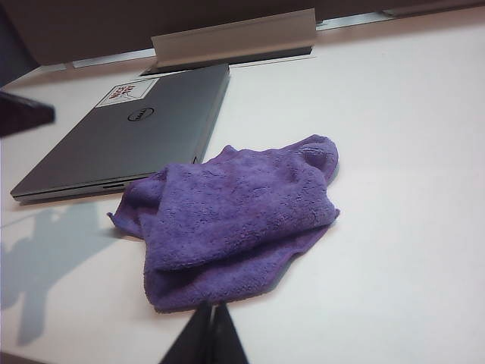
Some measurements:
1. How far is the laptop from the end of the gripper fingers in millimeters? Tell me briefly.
Around 416 mm to the laptop.
